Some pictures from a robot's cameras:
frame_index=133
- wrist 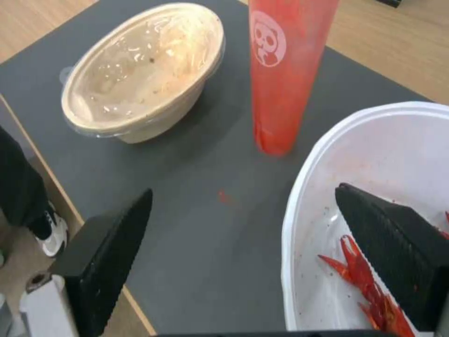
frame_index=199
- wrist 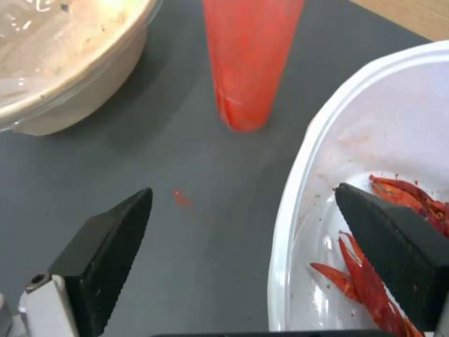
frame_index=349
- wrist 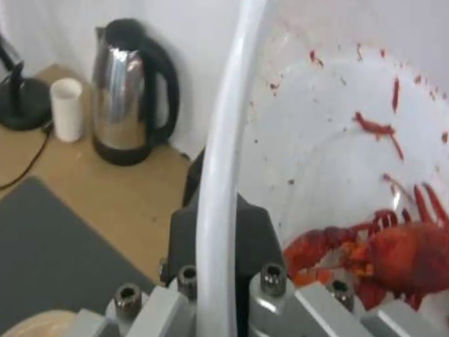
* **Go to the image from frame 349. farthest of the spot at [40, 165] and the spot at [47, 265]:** the spot at [40, 165]
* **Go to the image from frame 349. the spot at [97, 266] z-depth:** 0.585 m
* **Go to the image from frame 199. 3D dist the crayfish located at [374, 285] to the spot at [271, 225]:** 0.076 m
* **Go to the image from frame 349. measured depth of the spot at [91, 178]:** 0.695 m
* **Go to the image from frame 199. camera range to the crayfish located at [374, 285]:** 0.150 m
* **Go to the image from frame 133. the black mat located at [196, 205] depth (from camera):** 0.270 m
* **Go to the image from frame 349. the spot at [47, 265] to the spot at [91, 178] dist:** 0.181 m
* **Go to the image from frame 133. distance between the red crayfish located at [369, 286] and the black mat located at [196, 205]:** 0.182 m
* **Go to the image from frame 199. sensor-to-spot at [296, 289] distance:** 0.172 m
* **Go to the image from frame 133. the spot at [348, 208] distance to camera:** 0.115 m
